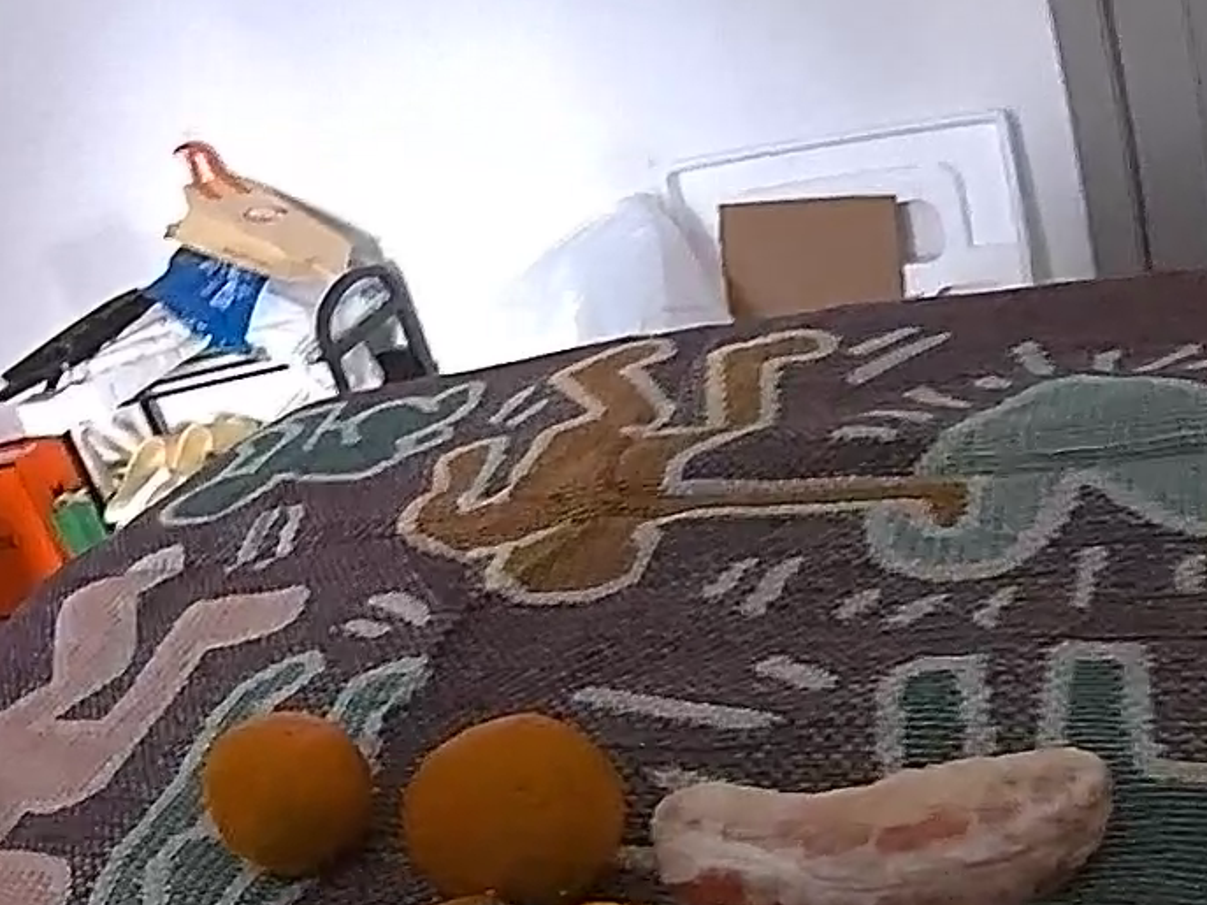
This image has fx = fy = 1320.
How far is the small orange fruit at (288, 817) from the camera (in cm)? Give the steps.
Real span ~ 3.6 cm
Edges: (288, 712), (288, 876)
Span in the image = 876 - 712 = 164 px
Distance from the camera = focal length * real span / span in the image = 1320 * 3.6 / 164 = 29.0 cm
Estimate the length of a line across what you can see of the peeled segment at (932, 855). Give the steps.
Real span ~ 8.0 cm
Edges: (662, 883), (1102, 839)
Span in the image = sqrt((1102 - 662)**2 + (883 - 839)**2) = 442 px
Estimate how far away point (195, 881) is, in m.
0.284
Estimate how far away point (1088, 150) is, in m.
1.513
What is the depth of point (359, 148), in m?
1.790
